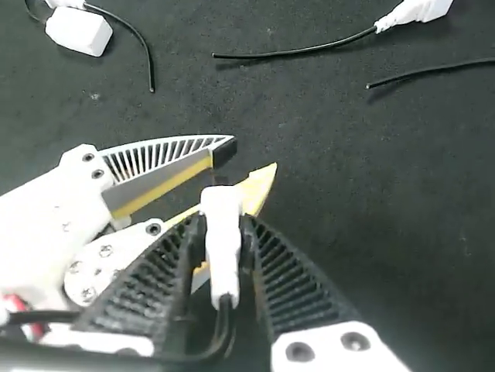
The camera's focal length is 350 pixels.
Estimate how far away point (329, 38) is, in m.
0.28
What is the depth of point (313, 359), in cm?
7.3
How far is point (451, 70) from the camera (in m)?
0.26
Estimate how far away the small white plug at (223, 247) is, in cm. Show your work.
Actual size ≈ 1.2 cm
Edges: (205, 247), (240, 247)
Size in the image = 240 - 205 = 35 px
Distance from the camera = focal length * actual size / size in the image = 350 * 1.2 / 35 = 12.0 cm
